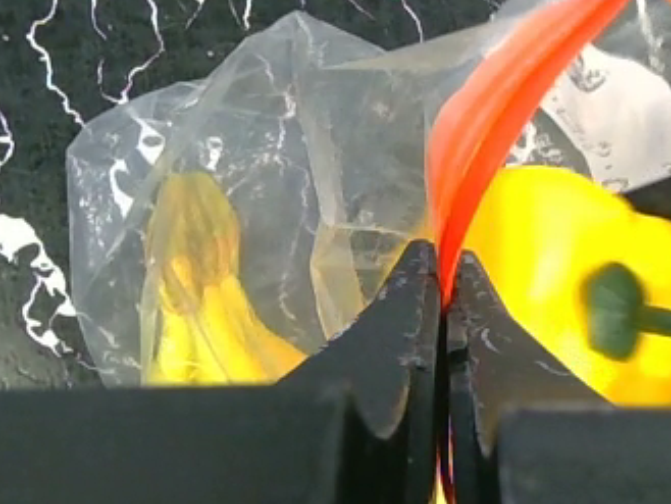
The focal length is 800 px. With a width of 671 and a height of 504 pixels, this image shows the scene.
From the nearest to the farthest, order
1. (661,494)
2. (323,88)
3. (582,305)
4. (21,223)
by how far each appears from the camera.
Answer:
1. (661,494)
2. (582,305)
3. (21,223)
4. (323,88)

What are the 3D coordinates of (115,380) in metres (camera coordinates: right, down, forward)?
(-0.081, 0.047, 0.320)

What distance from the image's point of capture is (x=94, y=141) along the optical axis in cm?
32.2

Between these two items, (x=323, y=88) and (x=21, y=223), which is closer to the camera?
(x=21, y=223)

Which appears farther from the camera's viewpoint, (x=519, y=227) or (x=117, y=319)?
(x=117, y=319)

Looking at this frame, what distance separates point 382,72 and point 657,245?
195 mm

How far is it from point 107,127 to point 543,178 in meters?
0.207

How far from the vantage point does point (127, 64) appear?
326 mm

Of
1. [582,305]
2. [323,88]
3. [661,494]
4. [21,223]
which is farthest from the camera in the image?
[323,88]

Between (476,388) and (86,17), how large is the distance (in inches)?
11.17

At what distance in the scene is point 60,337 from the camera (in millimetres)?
317

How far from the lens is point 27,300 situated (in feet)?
1.034

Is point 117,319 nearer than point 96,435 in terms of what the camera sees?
No

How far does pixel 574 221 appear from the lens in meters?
0.164

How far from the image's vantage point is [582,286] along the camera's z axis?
16.1 cm

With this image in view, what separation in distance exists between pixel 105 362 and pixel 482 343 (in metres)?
0.244

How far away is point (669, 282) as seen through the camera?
170 millimetres

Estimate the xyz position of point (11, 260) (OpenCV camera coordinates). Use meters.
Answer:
(-0.117, 0.002, 0.314)

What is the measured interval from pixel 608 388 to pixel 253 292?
0.620 ft

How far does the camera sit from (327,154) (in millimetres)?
337

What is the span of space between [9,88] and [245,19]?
94 mm

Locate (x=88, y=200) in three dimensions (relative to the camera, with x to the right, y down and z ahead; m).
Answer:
(-0.093, -0.020, 0.321)

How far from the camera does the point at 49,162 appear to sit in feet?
1.046
